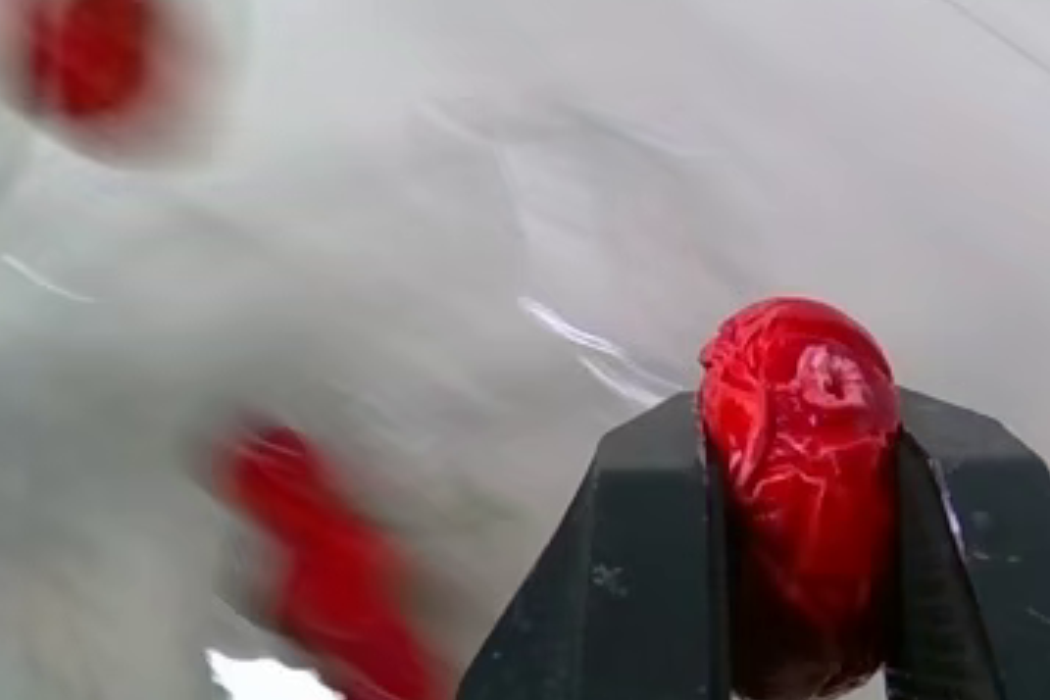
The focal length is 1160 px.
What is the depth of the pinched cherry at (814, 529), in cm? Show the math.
Actual size ≈ 2.9 cm
Endpoints: (784, 299), (836, 696)
Apparent size = √((836 - 784)² + (696 - 299)²) = 400 px
Depth = focal length · actual size / apparent size = 1160 · 2.9 / 400 = 8.4 cm
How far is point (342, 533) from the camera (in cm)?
27.6
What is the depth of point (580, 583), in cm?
6.8
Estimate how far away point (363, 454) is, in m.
0.293
